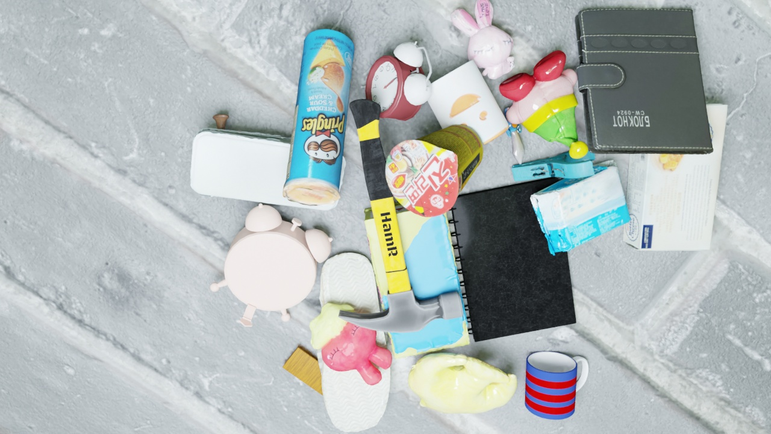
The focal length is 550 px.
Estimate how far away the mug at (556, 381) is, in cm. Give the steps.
Endpoints: (556, 351), (556, 419)
Actual span ~ 10.6 cm
Span in the image = 419 - 351 = 68 px
Distance from the camera = focal length * actual span / span in the image = 550 * 10.6 / 68 = 85.7 cm
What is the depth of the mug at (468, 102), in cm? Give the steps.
Endpoints: (447, 73), (486, 144)
Actual span ~ 11.1 cm
Span in the image = sqrt((486 - 447)**2 + (144 - 73)**2) = 81 px
Distance from the camera = focal length * actual span / span in the image = 550 * 11.1 / 81 = 75.4 cm
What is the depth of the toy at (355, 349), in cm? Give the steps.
Endpoints: (317, 315), (380, 381)
Actual span ~ 13.1 cm
Span in the image = sqrt((380 - 317)**2 + (381 - 315)**2) = 91 px
Distance from the camera = focal length * actual span / span in the image = 550 * 13.1 / 91 = 79.2 cm
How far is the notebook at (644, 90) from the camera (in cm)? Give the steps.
Endpoints: (643, 9), (643, 153)
Actual span ~ 19.3 cm
Span in the image = 153 - 9 = 144 px
Distance from the camera = focal length * actual span / span in the image = 550 * 19.3 / 144 = 73.7 cm
